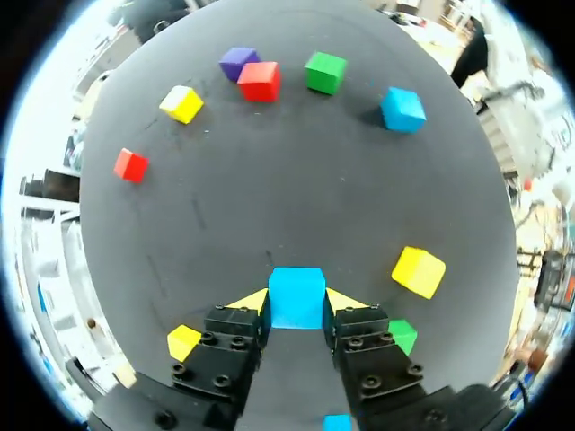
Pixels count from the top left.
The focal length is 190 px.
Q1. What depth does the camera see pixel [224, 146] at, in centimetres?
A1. 16.1

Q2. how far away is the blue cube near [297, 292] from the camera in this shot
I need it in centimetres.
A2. 9.6

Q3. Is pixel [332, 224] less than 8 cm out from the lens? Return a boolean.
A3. false

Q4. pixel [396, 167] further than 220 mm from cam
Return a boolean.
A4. false

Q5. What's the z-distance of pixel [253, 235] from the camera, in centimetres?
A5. 15.5

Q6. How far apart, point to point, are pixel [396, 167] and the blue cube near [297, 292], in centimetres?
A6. 13.6

